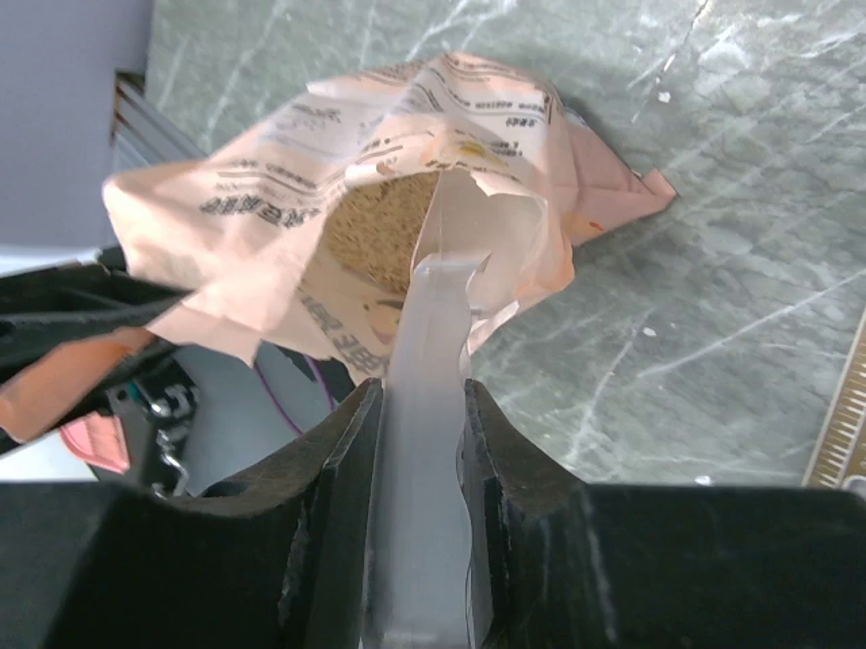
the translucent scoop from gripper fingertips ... 1.6 in
